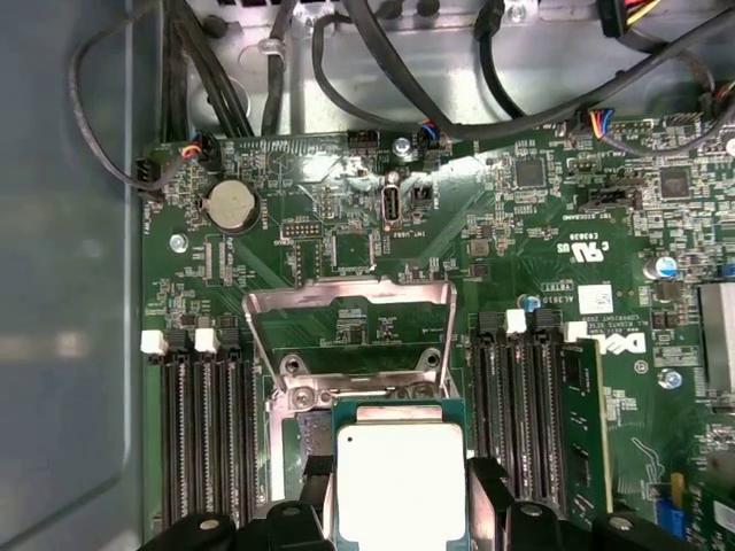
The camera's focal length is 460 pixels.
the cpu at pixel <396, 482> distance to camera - 14.6 centimetres
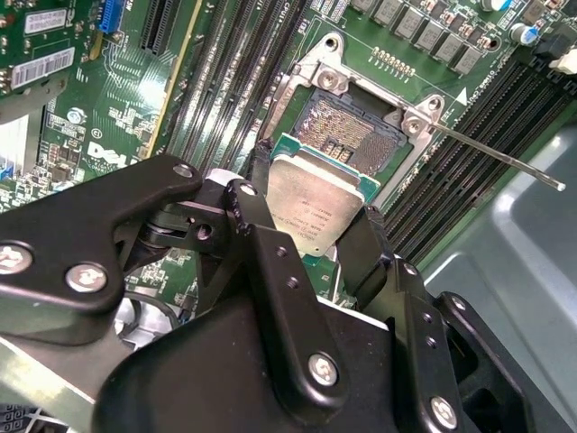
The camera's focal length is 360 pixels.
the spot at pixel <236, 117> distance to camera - 16.9 centimetres
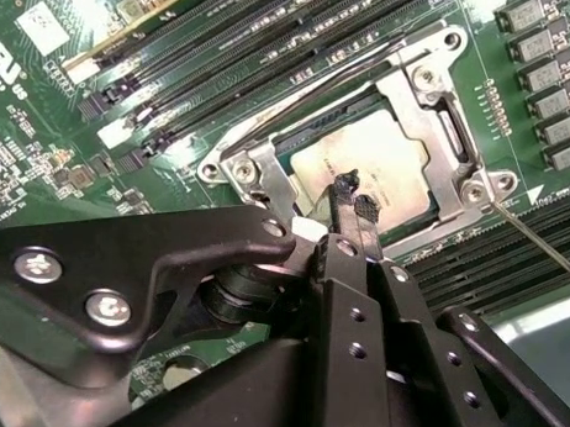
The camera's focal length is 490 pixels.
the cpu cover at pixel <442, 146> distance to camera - 16.7 centimetres
